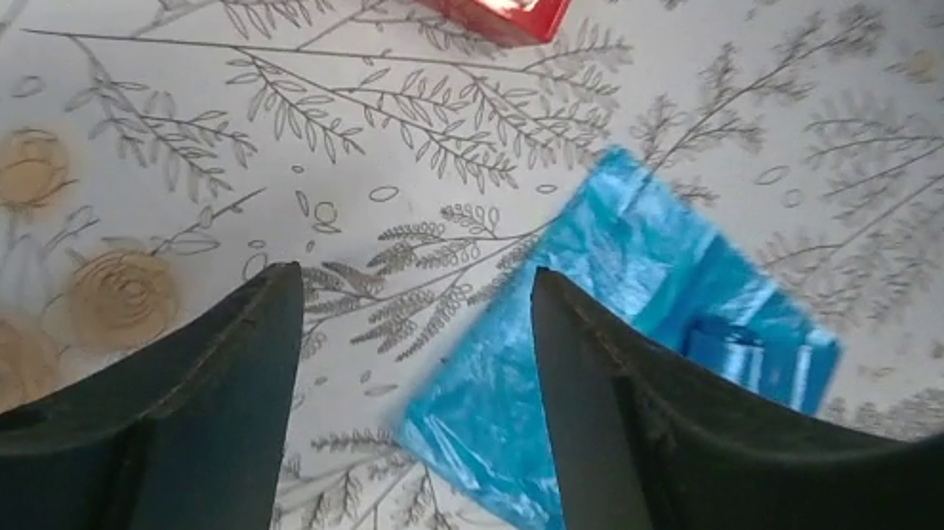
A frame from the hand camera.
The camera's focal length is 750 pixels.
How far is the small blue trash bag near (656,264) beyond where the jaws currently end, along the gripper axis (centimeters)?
Roughly 4.7 centimeters.
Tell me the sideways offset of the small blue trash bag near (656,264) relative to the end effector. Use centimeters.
Something like 7.2 centimeters to the right.
